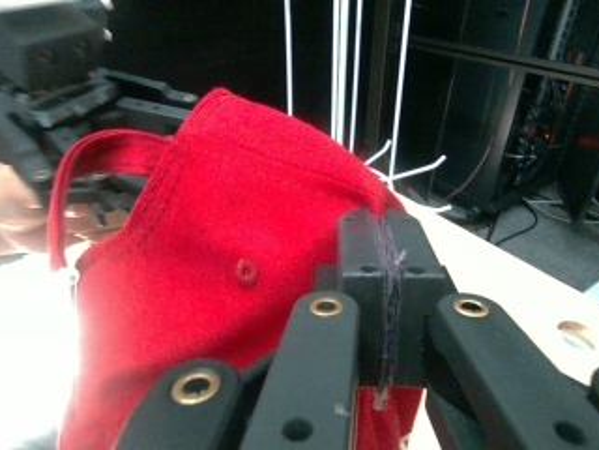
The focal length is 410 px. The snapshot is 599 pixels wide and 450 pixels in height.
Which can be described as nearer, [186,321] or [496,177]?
[186,321]

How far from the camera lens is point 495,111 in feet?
5.224

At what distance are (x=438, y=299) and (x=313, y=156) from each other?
0.195 feet

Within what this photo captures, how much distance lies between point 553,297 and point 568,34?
176.3cm

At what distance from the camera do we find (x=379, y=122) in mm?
1699

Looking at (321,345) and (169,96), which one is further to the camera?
(169,96)

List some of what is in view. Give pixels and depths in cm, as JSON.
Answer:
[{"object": "crown fabric", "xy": [219, 272], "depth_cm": 12.1}]

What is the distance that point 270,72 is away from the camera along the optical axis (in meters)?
1.476

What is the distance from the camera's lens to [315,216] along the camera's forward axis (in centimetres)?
11.9

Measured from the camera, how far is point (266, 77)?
1.474 m

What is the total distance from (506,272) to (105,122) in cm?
56.0

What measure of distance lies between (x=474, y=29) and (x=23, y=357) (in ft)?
5.533

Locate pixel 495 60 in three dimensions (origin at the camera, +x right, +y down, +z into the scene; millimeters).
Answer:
(593, -497, 1181)

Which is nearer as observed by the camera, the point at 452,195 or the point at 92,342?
the point at 92,342

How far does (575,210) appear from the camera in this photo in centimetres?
165.7

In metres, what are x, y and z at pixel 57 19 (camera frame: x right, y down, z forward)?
(-0.119, -0.101, 0.210)

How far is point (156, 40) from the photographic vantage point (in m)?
1.238

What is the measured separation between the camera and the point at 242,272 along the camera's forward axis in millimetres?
119
